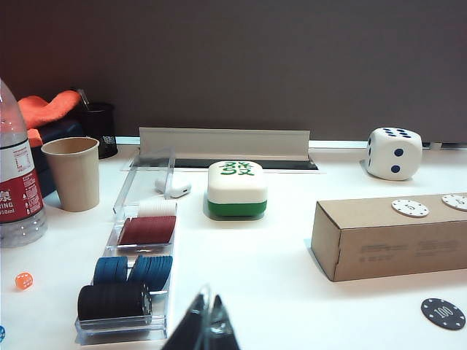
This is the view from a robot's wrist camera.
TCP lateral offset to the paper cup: Left: 0.227 m
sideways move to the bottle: Left: 0.248 m
